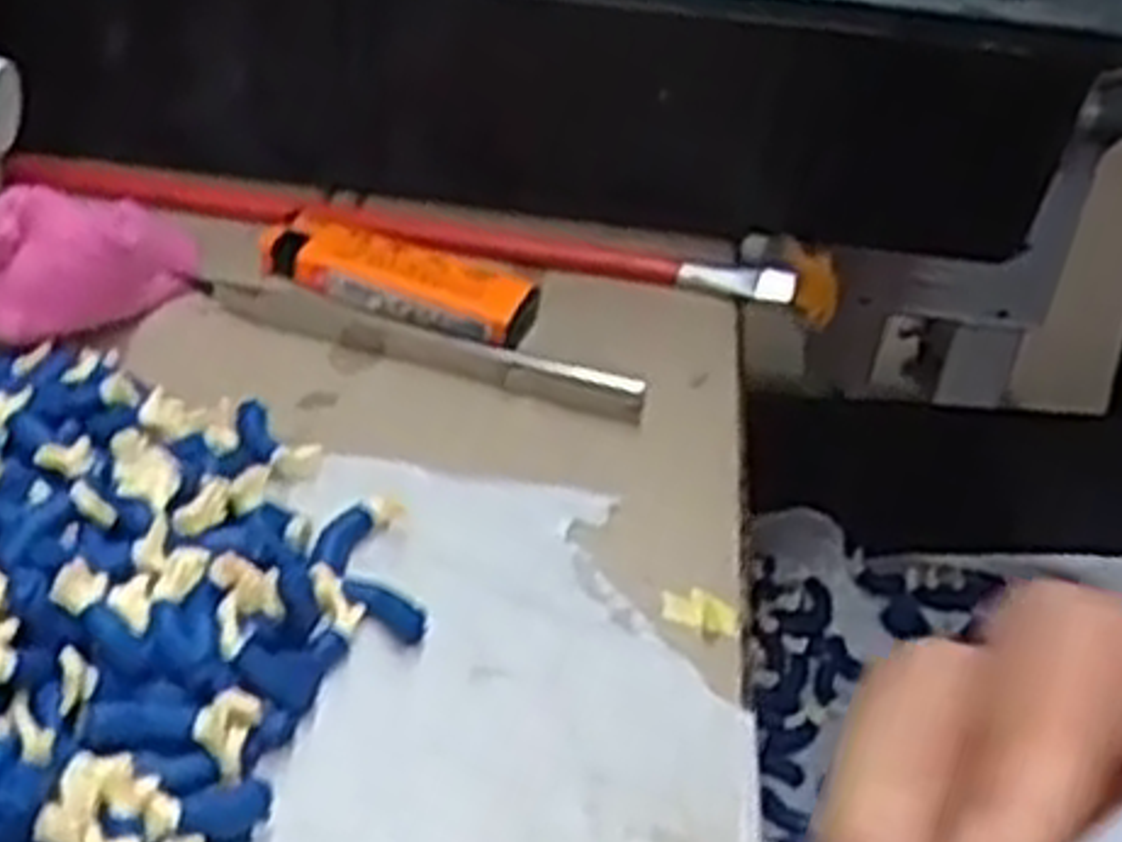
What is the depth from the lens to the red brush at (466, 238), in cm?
49.6
